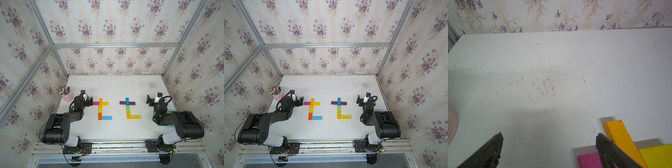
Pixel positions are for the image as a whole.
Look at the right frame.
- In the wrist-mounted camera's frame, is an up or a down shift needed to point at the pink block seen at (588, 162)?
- down
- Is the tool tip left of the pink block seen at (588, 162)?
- yes
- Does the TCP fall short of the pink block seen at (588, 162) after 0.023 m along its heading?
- no
